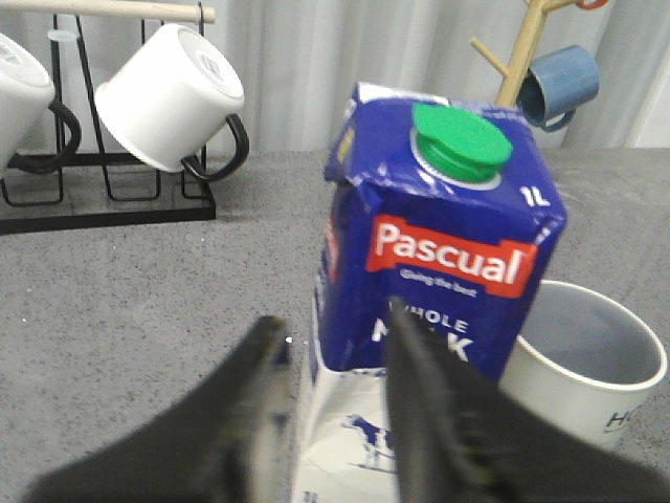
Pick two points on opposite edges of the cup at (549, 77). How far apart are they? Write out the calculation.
Physical size: about 7.3 cm
Opposite edges: (533, 61), (578, 106)
Apparent size = sqrt((578 - 533)^2 + (106 - 61)^2) = 64 px
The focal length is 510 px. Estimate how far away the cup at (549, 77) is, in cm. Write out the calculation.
Distance from the camera = focal length * physical size / apparent size = 510 * 7.3 / 64 = 58.2 cm
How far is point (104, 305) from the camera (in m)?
0.372
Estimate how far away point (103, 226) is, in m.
0.457
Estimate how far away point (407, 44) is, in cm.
65.6
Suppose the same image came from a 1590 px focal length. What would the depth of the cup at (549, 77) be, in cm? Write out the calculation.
Distance from the camera = focal length * physical size / apparent size = 1590 * 7.3 / 64 = 181.4 cm
